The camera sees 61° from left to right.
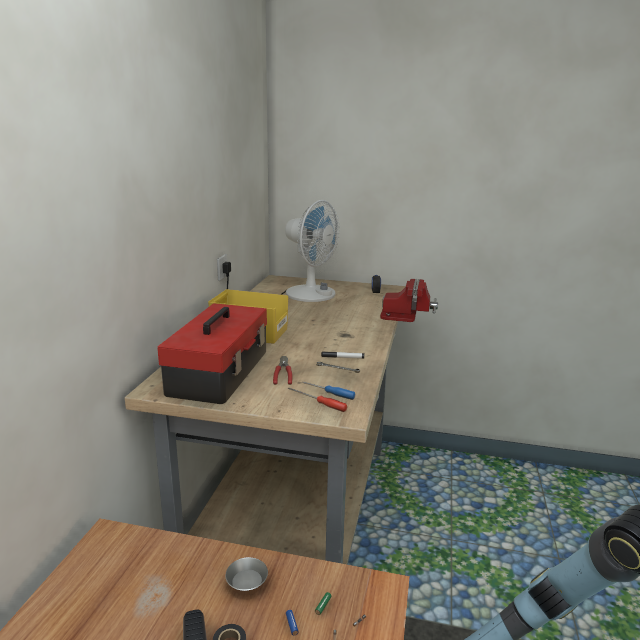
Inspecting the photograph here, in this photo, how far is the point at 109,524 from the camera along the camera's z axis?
52.32 inches

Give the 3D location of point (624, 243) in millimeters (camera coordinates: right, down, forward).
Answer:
(1257, -316, 2256)

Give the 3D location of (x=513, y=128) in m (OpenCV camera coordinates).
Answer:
(0.780, -0.772, 2.204)

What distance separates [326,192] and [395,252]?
412mm

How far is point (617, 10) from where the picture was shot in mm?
1998

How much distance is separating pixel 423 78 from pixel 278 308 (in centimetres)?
113.5

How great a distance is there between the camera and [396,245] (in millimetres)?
2469

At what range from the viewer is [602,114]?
211.9 cm

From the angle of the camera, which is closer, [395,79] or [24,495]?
[24,495]

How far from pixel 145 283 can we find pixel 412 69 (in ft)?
4.686

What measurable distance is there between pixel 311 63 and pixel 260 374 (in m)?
1.423

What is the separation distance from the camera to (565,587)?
1.222m

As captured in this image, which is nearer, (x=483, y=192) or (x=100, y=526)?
(x=100, y=526)

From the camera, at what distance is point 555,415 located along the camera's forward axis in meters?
2.573

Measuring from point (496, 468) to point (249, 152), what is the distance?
6.016 ft

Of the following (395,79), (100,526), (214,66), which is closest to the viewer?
(100,526)

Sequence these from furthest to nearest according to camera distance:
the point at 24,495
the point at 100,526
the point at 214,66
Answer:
1. the point at 214,66
2. the point at 100,526
3. the point at 24,495

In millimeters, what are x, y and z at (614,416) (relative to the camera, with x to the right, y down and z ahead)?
(1353, 443, 2512)

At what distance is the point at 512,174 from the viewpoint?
89.07 inches

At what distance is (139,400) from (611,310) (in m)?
1.976

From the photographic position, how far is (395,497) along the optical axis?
2.397 metres

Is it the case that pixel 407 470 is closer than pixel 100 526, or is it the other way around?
pixel 100 526

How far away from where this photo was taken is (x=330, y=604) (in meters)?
1.123
